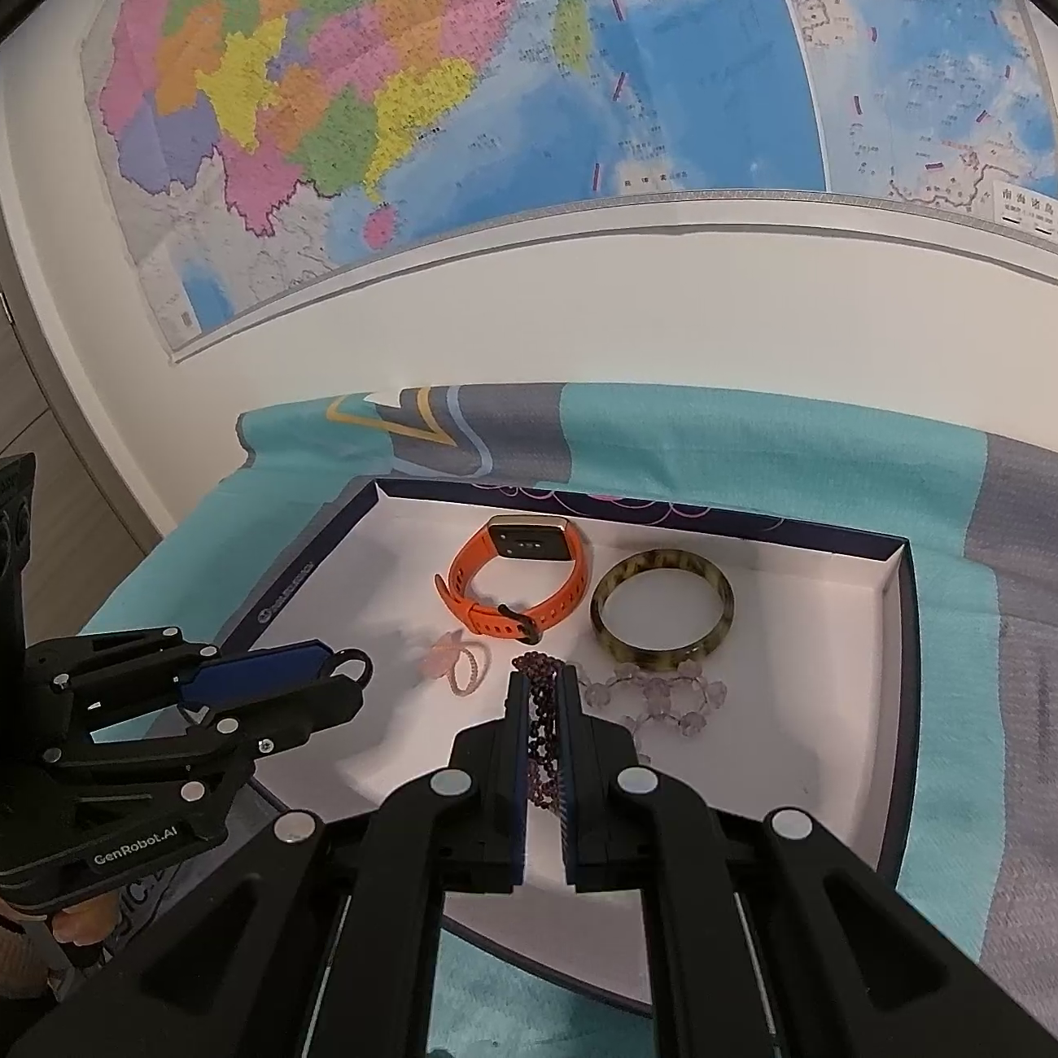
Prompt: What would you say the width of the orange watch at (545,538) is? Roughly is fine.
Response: 7 cm.

